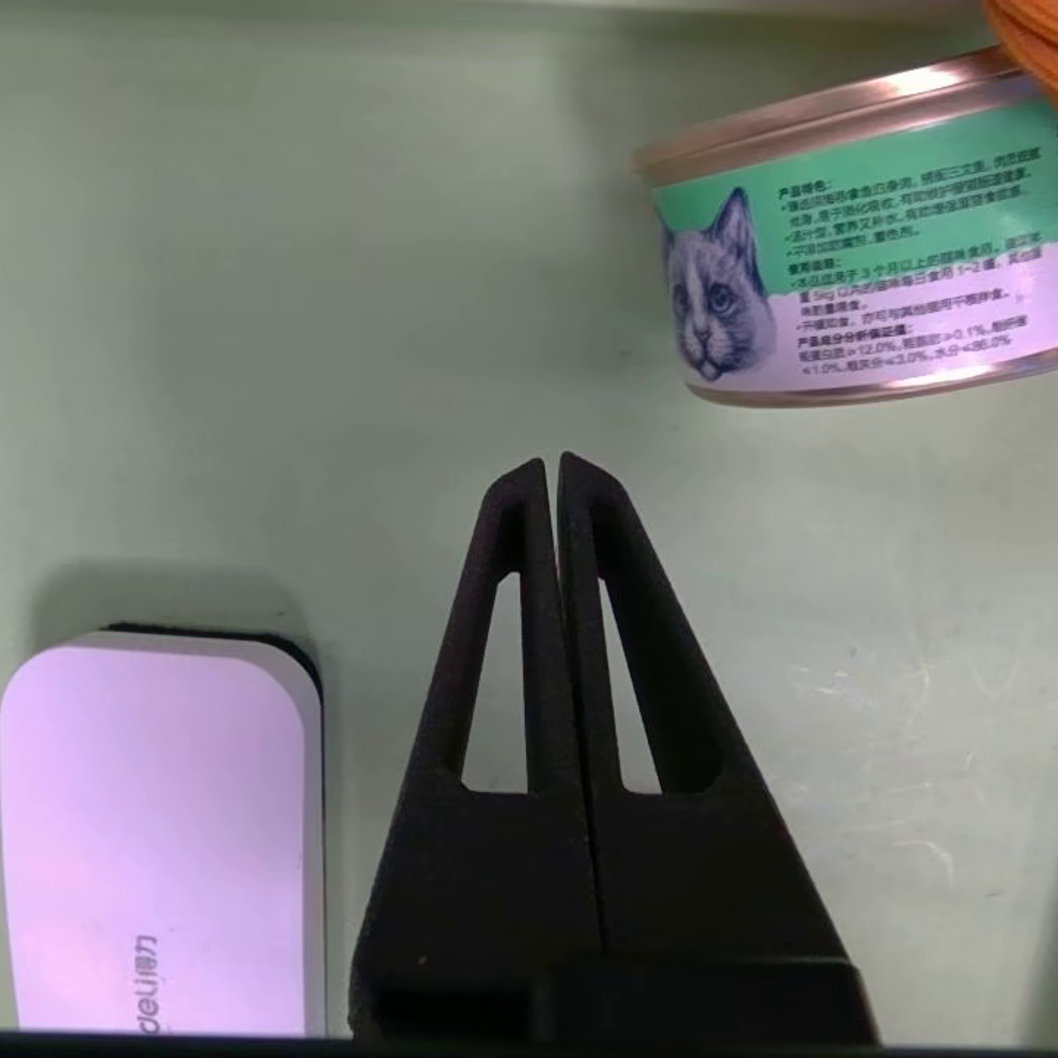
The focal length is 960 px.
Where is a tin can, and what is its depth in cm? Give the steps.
Location: (895, 237)
Edge pixels: (869, 80), (932, 394)
Apparent span = sqrt((932 - 869)^2 + (394 - 80)^2) = 320 px
Real span: about 3.7 cm
Distance = focal length * real span / apparent span = 960 * 3.7 / 320 = 11.1 cm
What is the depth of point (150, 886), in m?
0.180
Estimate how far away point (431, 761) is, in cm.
7.6
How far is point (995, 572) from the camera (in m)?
0.178
